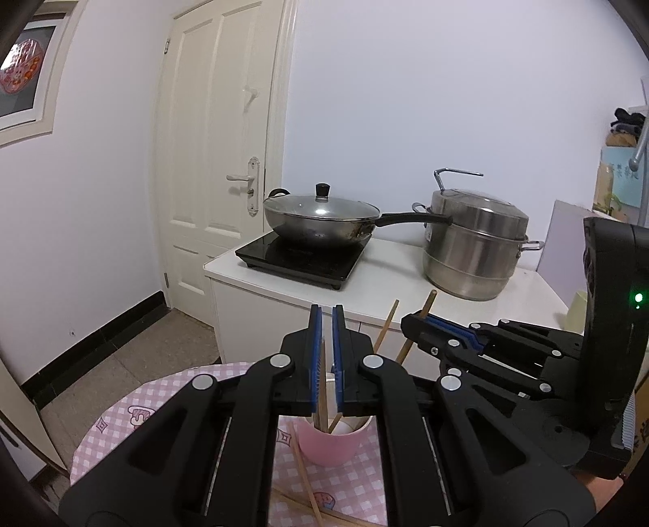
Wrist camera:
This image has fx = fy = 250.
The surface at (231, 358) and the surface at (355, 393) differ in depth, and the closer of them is the surface at (355, 393).
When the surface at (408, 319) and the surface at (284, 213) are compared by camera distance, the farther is the surface at (284, 213).
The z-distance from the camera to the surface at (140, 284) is 52.2 inches.
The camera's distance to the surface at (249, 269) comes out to 23.4 inches.
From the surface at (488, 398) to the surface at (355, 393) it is 2.2 inches.
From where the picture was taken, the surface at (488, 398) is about 2.7 inches away.
